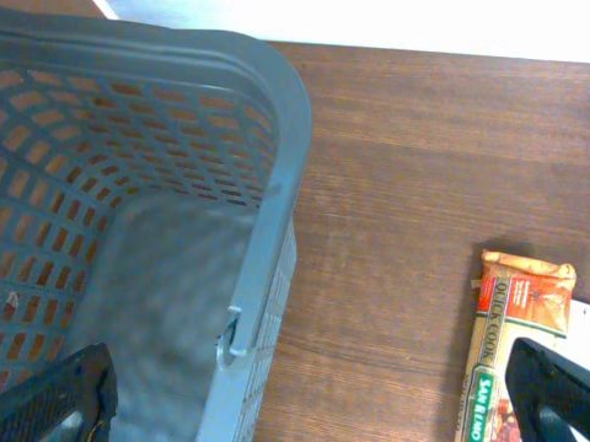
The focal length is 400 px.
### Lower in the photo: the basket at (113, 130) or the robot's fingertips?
The robot's fingertips

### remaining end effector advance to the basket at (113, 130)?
287 mm

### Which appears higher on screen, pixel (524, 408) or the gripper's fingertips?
The gripper's fingertips

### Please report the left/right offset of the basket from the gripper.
Left 181 mm

